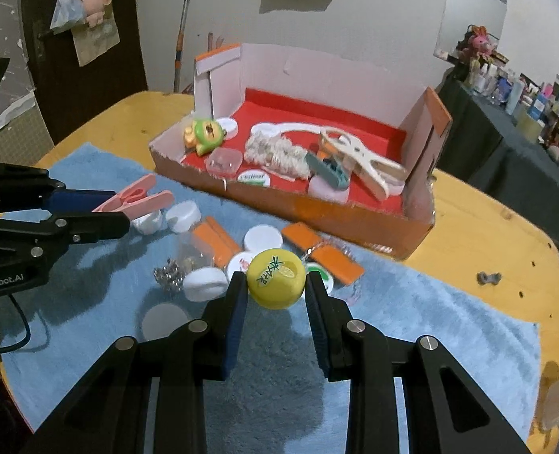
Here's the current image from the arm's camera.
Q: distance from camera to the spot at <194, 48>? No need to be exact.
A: 43 inches.
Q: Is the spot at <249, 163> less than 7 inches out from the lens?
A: No.
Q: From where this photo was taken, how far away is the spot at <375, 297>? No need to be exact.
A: 7 inches.
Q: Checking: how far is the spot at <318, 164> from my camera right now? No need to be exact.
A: 9 inches.
